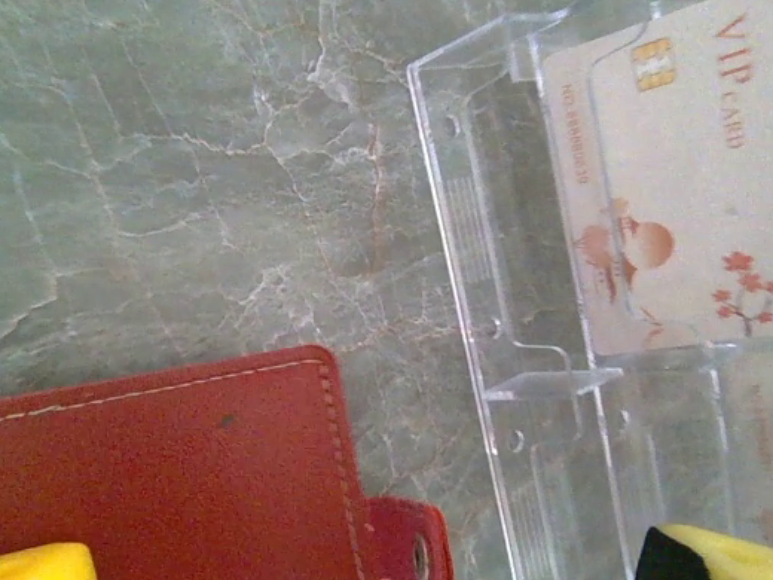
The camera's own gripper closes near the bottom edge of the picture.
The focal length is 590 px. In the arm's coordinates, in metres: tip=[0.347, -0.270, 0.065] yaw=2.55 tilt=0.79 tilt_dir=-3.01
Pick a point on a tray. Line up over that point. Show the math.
Tray: at (485, 280)
Spot straight below the gripper: (300, 529)
Offset right in the image: about 0.082 m
Offset up in the image: about 0.057 m
Image right, in the arm's axes = (cos(yaw), sin(yaw)) = (cos(2.55), sin(2.55)) = (-0.830, 0.558)
Image up, in the arm's axes = (-sin(yaw), cos(yaw)) = (-0.558, -0.830)
Move = offset right * image right + offset up * image up = 0.082 * (-0.830, 0.558) + 0.057 * (-0.558, -0.830) = (-0.100, -0.002) m
Goal = tip + move = (0.347, -0.270) + (-0.100, -0.002) = (0.247, -0.272) m
Length of the move = sqrt((-0.100)^2 + (-0.002)^2) = 0.100 m
Lined up to begin with (within 0.02 m)? 0.100 >= 0.02, so no
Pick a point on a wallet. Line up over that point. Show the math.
Wallet: at (141, 501)
Spot straight below the gripper: (300, 529)
Offset right in the image: about -0.028 m
Offset up in the image: about 0.009 m
Image right, in the arm's axes = (cos(yaw), sin(yaw)) = (cos(2.55), sin(2.55)) = (-0.830, 0.558)
Image up, in the arm's axes = (-sin(yaw), cos(yaw)) = (-0.558, -0.830)
Move = offset right * image right + offset up * image up = -0.028 * (-0.830, 0.558) + 0.009 * (-0.558, -0.830) = (0.018, -0.023) m
Goal = tip + move = (0.347, -0.270) + (0.018, -0.023) = (0.365, -0.293) m
Length of the move = sqrt(0.018^2 + (-0.023)^2) = 0.029 m
Lined up to begin with (within 0.02 m)? 0.029 >= 0.02, so no
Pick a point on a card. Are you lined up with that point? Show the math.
Card: at (690, 176)
Spot straight below the gripper: (300, 529)
Offset right in the image: about 0.103 m
Offset up in the image: about 0.079 m
Image right, in the arm's axes = (cos(yaw), sin(yaw)) = (cos(2.55), sin(2.55)) = (-0.830, 0.558)
Image up, in the arm's axes = (-sin(yaw), cos(yaw)) = (-0.558, -0.830)
Move = offset right * image right + offset up * image up = 0.103 * (-0.830, 0.558) + 0.079 * (-0.558, -0.830) = (-0.130, -0.008) m
Goal = tip + move = (0.347, -0.270) + (-0.130, -0.008) = (0.217, -0.278) m
Length of the move = sqrt((-0.130)^2 + (-0.008)^2) = 0.130 m
Lined up (within 0.02 m)? 0.130 >= 0.02, so no
